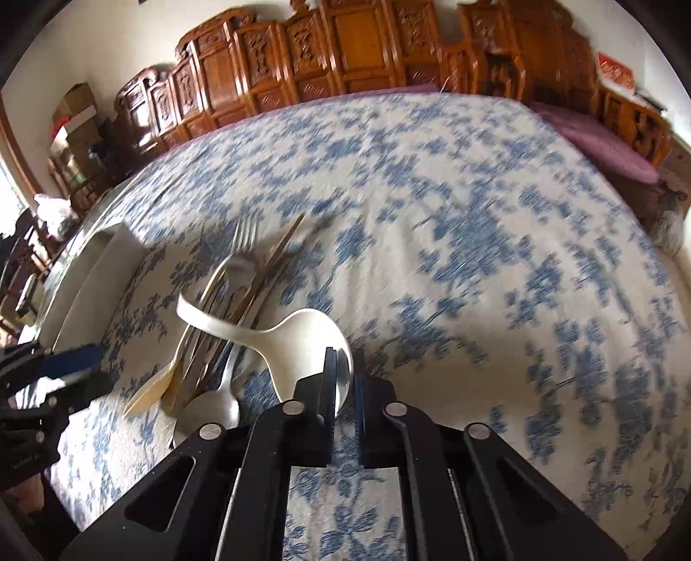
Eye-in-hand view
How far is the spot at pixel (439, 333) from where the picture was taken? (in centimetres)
14.1
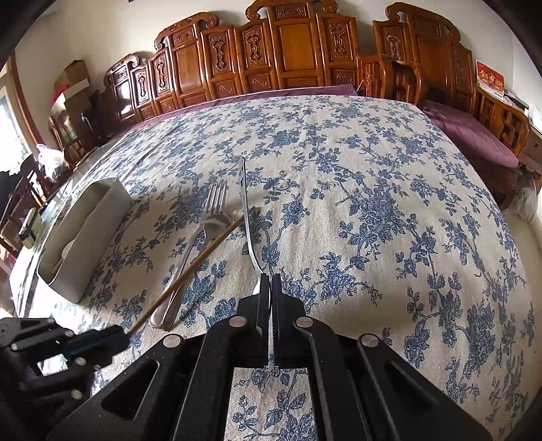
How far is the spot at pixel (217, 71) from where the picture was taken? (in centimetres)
99.5
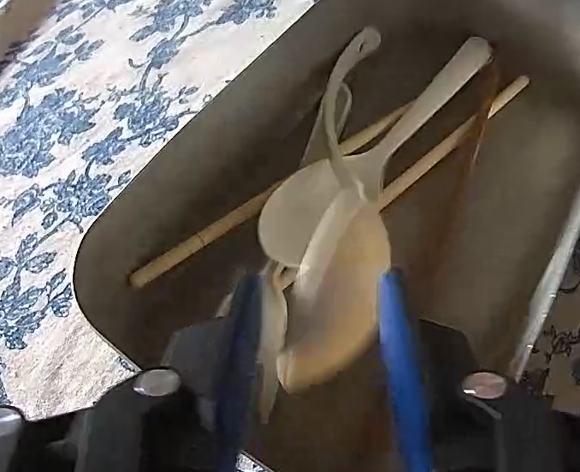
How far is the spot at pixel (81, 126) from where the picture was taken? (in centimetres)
24.5
